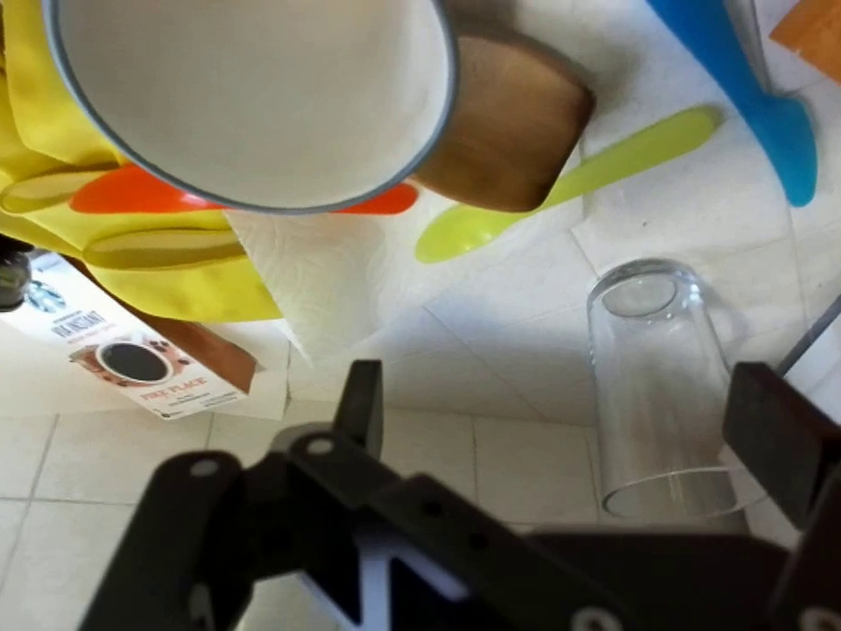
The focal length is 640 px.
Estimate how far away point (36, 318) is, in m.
0.393
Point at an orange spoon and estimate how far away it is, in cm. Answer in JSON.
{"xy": [138, 193], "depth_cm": 25.4}
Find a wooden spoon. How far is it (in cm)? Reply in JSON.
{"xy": [514, 124], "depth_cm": 26.6}
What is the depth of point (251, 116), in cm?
18.0
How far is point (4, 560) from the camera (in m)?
0.420
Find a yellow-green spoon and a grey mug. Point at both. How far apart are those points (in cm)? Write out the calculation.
Yellow-green spoon: pixel (593, 178), depth: about 31.5 cm
Grey mug: pixel (251, 97), depth: about 17.8 cm
Difference in the image plane: about 12.9 cm
Depth difference = 31.5 - 17.8 = 13.7 cm
Total distance = sqrt(difference in the image plane^2 + depth difference^2) = sqrt(12.9^2 + 13.7^2) = 18.8 cm
